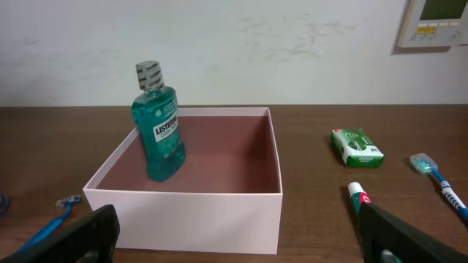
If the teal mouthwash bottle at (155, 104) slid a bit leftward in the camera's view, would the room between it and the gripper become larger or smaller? larger
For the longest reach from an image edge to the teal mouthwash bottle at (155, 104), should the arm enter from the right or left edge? right
